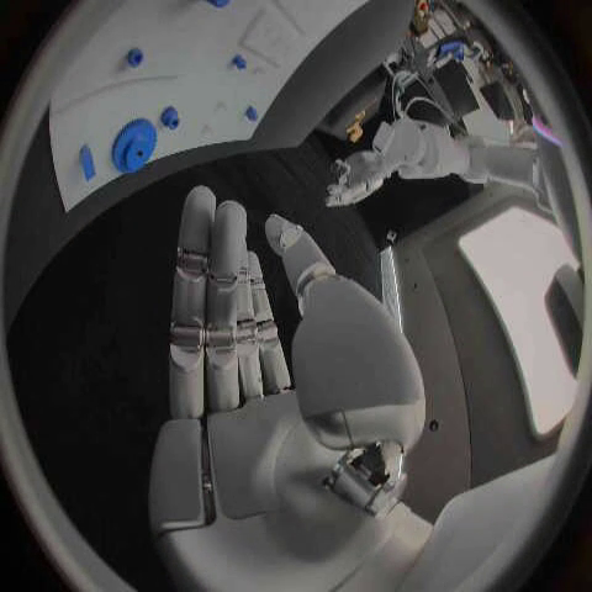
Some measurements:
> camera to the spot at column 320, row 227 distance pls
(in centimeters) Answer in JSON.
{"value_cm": 141.1}
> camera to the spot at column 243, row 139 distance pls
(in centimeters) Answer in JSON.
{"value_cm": 33.1}
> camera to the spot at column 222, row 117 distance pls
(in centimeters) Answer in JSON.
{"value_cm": 21.3}
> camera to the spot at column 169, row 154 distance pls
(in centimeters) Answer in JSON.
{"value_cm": 18.3}
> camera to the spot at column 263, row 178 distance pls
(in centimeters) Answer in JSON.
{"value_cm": 105.2}
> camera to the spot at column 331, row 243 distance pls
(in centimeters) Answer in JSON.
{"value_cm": 147.3}
